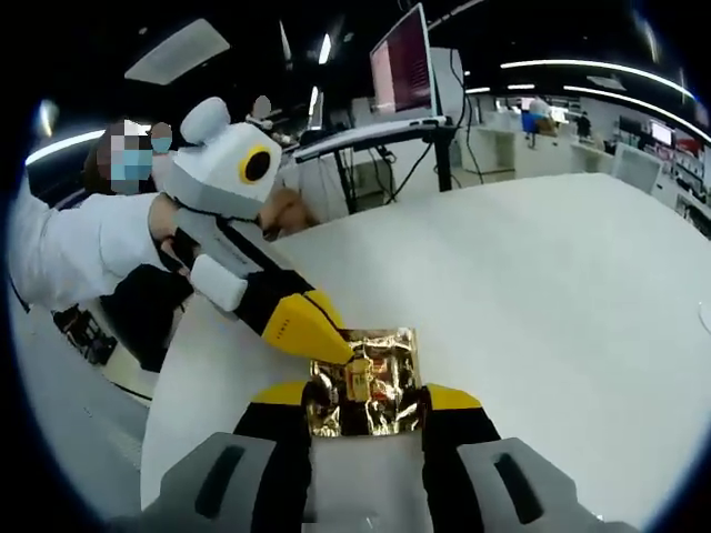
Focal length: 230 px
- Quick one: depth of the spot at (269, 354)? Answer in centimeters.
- I'd estimate 16.7 cm.
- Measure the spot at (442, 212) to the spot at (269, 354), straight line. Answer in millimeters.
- 282 mm or so.
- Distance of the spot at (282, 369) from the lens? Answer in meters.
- Looks like 0.154 m.
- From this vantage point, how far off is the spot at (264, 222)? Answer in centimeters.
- 127.8 cm from the camera.
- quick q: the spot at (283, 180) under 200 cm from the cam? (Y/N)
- Y
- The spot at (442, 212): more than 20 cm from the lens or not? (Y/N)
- Y
